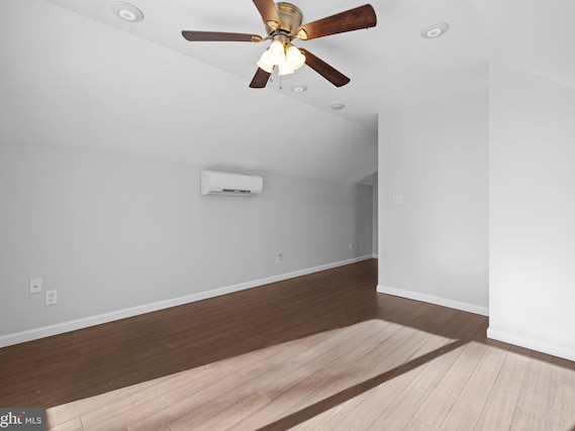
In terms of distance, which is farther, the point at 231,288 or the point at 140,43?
the point at 231,288

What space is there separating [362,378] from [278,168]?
3.38 m

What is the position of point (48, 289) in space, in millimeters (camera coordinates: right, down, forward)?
(-2230, 688, 2826)

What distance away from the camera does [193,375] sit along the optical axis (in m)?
2.12

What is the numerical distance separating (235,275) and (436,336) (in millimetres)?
2710

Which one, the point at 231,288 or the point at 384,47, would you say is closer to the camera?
the point at 384,47

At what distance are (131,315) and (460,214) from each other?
392 cm

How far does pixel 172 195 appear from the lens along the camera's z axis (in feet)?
12.0

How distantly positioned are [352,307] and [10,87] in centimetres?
379

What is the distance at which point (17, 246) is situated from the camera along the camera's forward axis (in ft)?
8.81

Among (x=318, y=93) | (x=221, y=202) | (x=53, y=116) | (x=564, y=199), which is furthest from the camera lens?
(x=221, y=202)

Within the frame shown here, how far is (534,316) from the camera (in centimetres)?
238

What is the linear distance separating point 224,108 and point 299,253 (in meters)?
2.85

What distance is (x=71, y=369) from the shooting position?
2235 mm

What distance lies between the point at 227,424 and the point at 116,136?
2824 millimetres

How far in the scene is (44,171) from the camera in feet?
9.26

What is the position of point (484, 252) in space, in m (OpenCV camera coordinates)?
(2.22, 0.42, 3.19)

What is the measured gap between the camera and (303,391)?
1.90 meters

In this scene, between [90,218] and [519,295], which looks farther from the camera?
[90,218]

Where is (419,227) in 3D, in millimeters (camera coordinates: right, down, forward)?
(1719, 156, 3713)

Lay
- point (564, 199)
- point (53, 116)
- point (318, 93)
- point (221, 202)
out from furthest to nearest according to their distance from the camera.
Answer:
1. point (221, 202)
2. point (318, 93)
3. point (53, 116)
4. point (564, 199)

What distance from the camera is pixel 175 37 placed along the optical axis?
240 centimetres

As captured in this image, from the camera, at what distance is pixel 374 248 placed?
7089 millimetres
